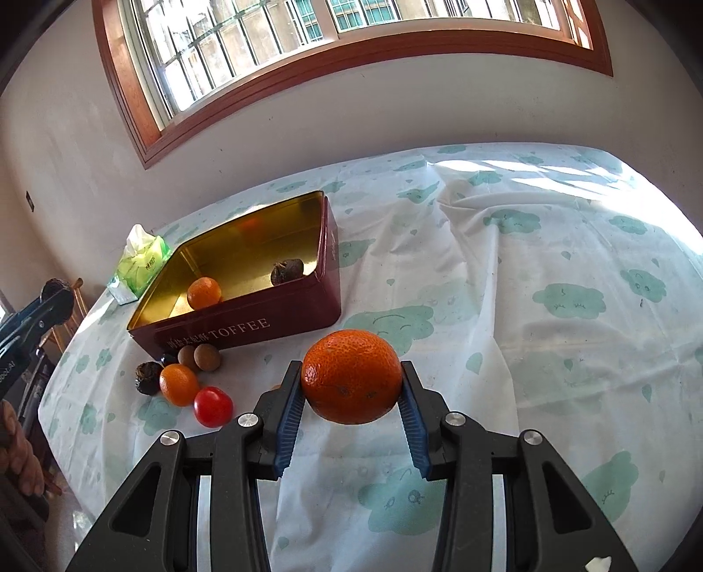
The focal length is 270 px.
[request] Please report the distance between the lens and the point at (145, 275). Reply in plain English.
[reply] 39.5 centimeters from the camera.
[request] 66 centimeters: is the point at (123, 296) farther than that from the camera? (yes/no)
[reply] no
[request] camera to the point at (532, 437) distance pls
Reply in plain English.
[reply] Depth: 6.2 centimeters.
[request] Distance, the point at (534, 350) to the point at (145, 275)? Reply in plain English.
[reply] About 56.5 centimeters apart.
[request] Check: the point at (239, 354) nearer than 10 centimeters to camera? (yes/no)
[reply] no
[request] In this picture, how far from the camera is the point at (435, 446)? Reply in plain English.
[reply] 6.8 centimeters or so.
